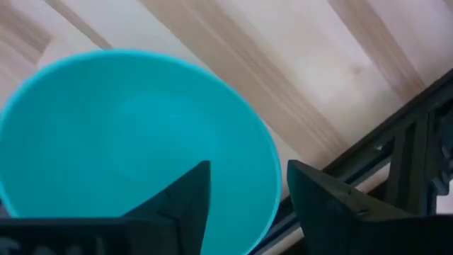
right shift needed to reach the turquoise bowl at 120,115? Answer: No
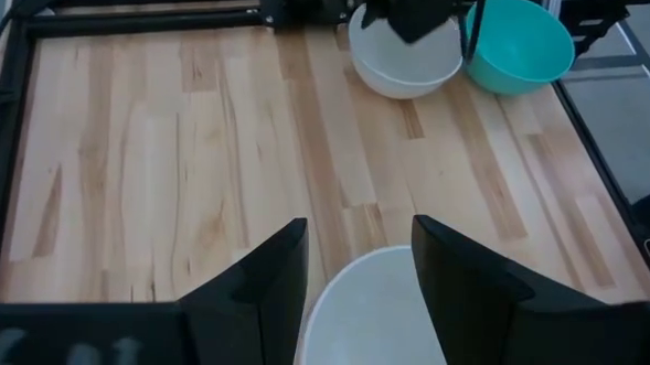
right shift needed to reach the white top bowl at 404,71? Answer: Yes
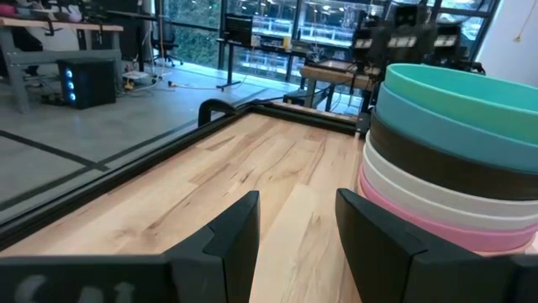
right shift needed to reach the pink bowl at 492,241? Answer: Yes
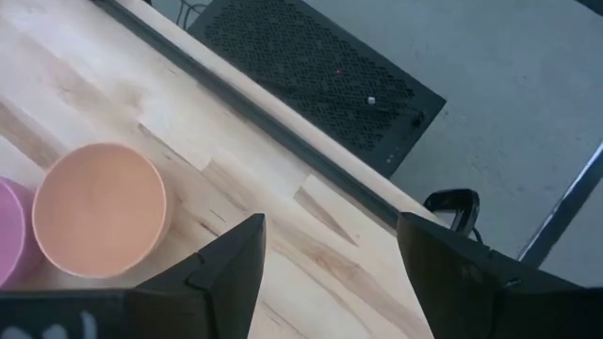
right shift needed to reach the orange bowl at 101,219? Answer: No
